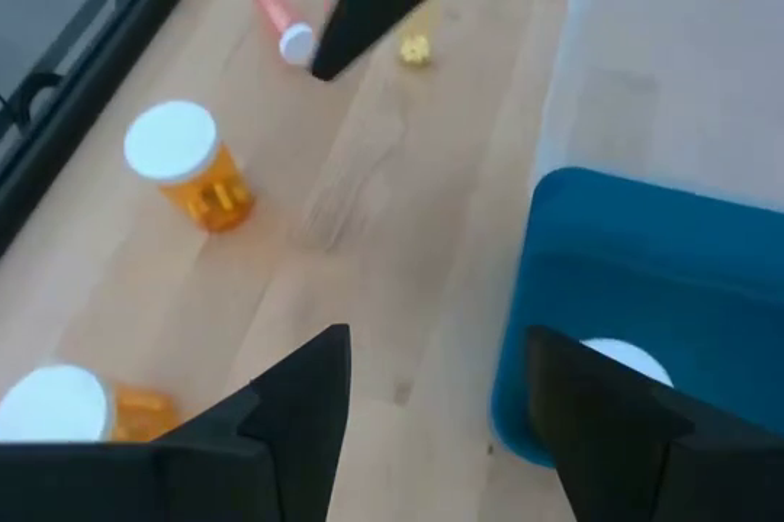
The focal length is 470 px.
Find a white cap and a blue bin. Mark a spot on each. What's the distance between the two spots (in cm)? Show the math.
White cap: at (55, 408), depth ≈ 17.8 cm
Blue bin: at (710, 280), depth ≈ 25.0 cm
Offset across the image ≈ 30.3 cm
Depth offset = 25.0 - 17.8 = 7.2 cm
Total distance = √(offset across the image² + depth offset²) = √(30.3² + 7.2²) = 31.1 cm
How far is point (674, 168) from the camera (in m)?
0.281
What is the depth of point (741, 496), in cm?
4.7
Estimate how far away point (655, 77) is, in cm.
30.7
